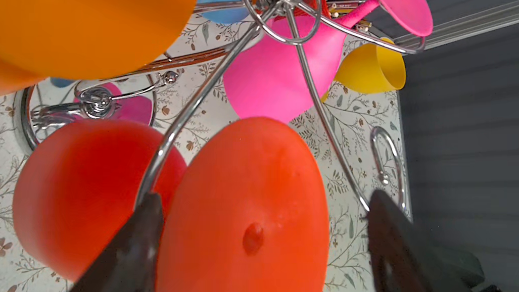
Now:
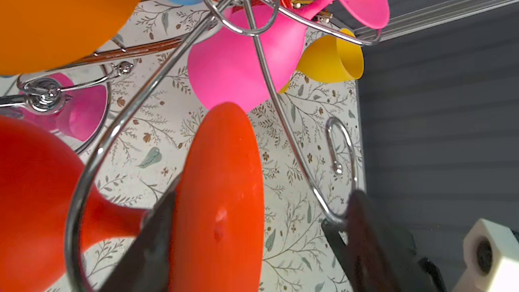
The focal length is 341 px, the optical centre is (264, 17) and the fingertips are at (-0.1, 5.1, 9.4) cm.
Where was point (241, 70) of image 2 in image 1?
[279, 80]
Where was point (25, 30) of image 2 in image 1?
[103, 41]
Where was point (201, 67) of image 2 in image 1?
[239, 78]
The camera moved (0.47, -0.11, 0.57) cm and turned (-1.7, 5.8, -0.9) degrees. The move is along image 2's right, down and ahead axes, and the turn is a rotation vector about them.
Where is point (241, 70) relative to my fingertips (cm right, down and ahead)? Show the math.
Match in image 1: (279, 80)
Lens distortion: small
Without the rotation = (279, 80) rotated by (1.7, -5.8, 0.9) degrees = (244, 70)
Shift in x = 244 − 241 = 3 px, too small to triangulate
Depth by eye ≈ 27.6 cm
Right of the camera ≈ -1.9 cm
Down from the camera ≈ 4.0 cm
Offset = (right, down, depth) − fingertips = (-1.9, 4.0, 27.6) − (-0.1, 5.1, 9.4) = (-1.8, -1.1, 18.2) cm
Would the fingertips close on that exact spot? no
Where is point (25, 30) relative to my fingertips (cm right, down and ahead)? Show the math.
Match in image 1: (103, 41)
Lens distortion: small
Without the rotation = (103, 41) rotated by (1.7, -5.8, 0.9) degrees = (59, 29)
Shift in x = 59 − 25 = 34 px
Pixels from centre = 59 − 264 = -205 px
Depth = (focal length × move right − pixels from centre × move ahead) ÷ shift = (341 × 0.47 − (-205) × 0.57) ÷ 34 = (160.27 − (-116.85)) ÷ 34 = 277.12 ÷ 34 = 8.2 cm
Right of the camera = (x − centre x) × depth ÷ focal length = (25 − 264) × 8.2 ÷ 341 = -5.7 cm
Down from the camera = (y − centre y) × depth ÷ focal length = (30 − 17) × 8.2 ÷ 341 = 0.3 cm
Offset = (right, down, depth) − fingertips = (-5.7, 0.3, 8.2) − (-0.1, 5.1, 9.4) = (-5.6, -4.8, -1.2) cm
Would the fingertips close on that exact spot? no
